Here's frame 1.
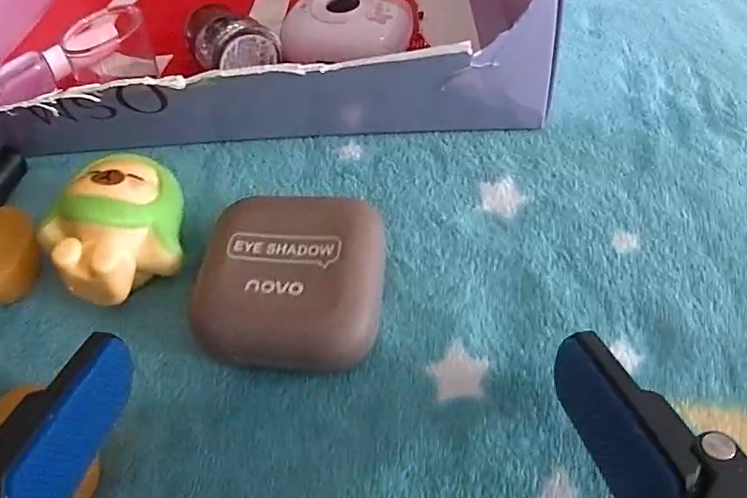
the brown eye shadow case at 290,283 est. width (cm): 4.8
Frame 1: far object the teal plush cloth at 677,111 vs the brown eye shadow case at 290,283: teal plush cloth
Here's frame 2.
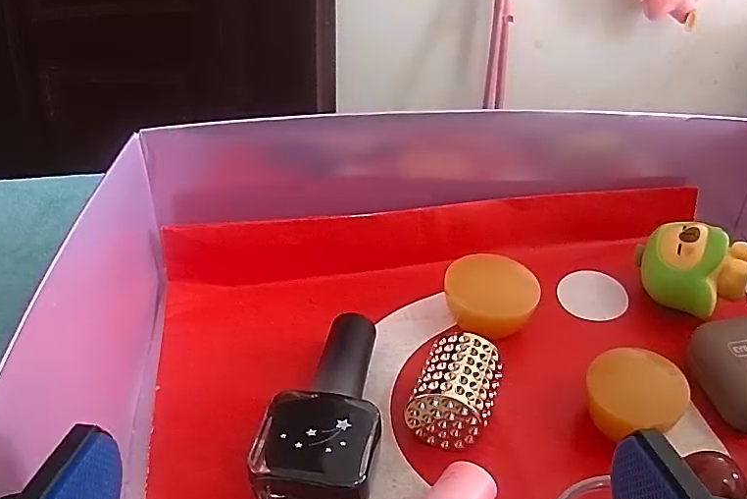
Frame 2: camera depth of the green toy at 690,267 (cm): 21.5
